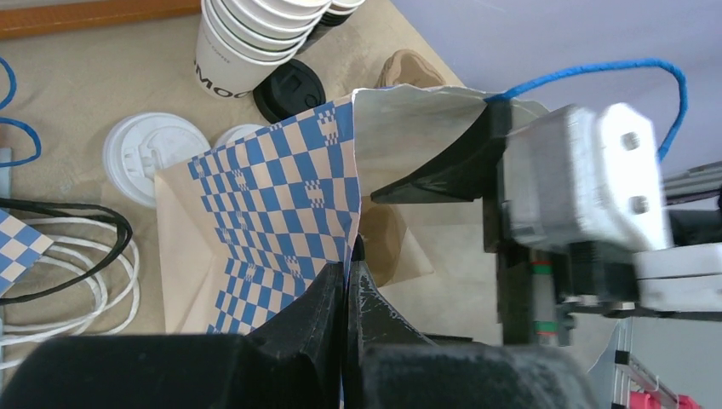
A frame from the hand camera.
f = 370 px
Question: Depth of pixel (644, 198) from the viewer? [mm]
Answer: 106 mm

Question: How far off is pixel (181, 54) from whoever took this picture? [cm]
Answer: 38.3 cm

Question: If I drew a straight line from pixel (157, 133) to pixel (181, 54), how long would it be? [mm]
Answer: 110 mm

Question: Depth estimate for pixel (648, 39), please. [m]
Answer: 0.524 m

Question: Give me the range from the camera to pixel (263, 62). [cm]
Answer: 31.7 cm

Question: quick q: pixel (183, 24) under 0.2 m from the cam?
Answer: no

